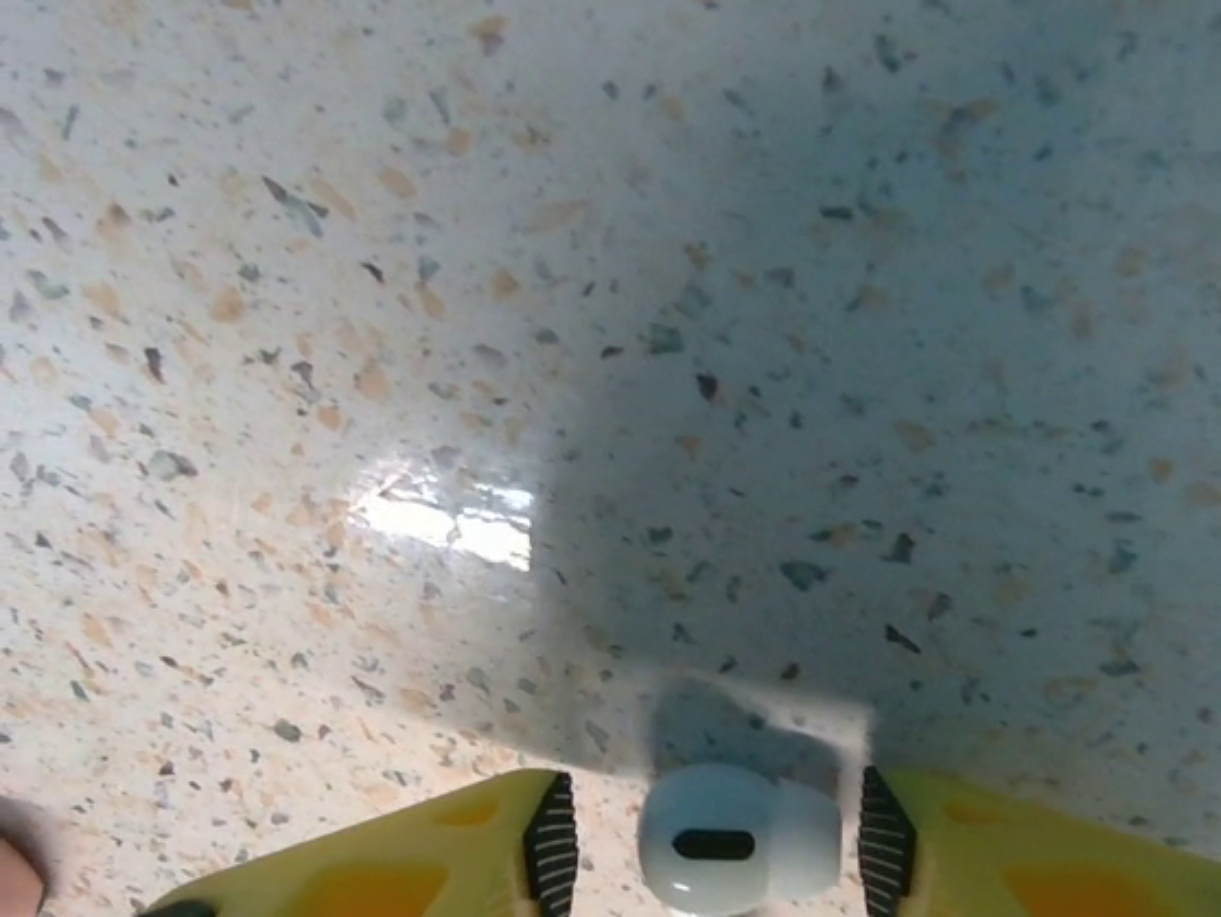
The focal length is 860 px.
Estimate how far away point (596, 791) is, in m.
0.102
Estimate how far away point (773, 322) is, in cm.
7.6
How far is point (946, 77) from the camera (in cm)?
6.5
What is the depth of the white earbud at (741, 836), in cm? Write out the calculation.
Physical size ≈ 1.8 cm
Opposite edges: (671, 907), (793, 785)
Size in pixels = √((793 - 671)² + (907 - 785)²) = 173 px
Depth = focal length · physical size / size in pixels = 860 · 1.8 / 173 = 8.9 cm
